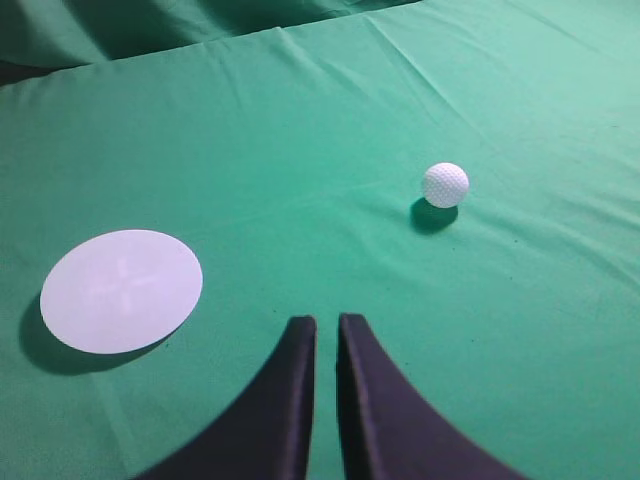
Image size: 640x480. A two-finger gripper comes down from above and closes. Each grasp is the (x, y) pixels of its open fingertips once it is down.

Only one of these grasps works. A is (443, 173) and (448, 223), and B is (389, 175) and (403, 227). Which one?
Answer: A

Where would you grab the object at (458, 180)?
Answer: [[414, 183], [474, 211]]

